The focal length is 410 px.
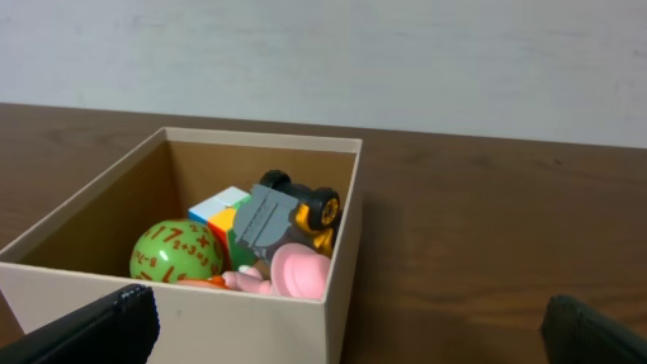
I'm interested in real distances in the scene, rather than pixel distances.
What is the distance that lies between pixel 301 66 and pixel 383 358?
42.6 cm

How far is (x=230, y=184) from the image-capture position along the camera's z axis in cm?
39.2

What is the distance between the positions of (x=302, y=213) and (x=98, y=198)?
14.6 centimetres

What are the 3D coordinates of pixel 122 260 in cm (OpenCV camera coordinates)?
(-15.5, 6.1, 32.8)

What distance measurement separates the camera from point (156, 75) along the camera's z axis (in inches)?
25.68

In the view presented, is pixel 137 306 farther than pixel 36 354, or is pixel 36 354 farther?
pixel 137 306

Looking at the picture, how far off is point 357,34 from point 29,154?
46.7 cm

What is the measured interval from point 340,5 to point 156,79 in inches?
12.45

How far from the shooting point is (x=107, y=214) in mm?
310

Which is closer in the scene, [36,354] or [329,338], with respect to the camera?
[36,354]

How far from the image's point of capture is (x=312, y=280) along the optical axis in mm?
263

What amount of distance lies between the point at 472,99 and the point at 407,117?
9.3cm

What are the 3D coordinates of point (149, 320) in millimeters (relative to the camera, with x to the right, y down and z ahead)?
(-41, 32, 99)

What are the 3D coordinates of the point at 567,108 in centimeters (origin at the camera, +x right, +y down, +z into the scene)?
(33.0, -9.9, 53.3)

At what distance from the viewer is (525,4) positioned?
482mm

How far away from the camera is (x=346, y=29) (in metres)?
0.548

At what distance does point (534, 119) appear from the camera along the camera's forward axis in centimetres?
55.2

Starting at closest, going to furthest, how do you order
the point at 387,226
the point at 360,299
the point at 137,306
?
the point at 137,306 → the point at 360,299 → the point at 387,226

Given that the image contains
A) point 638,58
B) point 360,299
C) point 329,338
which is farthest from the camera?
point 638,58

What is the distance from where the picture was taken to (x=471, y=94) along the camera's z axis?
1.819ft

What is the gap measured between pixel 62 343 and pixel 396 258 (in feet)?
1.044

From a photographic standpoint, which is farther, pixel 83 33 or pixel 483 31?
pixel 83 33

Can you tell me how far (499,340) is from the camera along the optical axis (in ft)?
0.951
